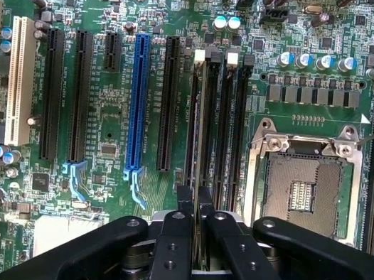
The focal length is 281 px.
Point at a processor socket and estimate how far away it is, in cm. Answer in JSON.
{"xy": [303, 184], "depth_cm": 18.8}
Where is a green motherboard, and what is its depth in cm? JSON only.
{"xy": [158, 20], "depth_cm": 19.3}
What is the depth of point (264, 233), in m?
0.099
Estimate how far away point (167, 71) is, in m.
0.185
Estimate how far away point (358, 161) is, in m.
0.187
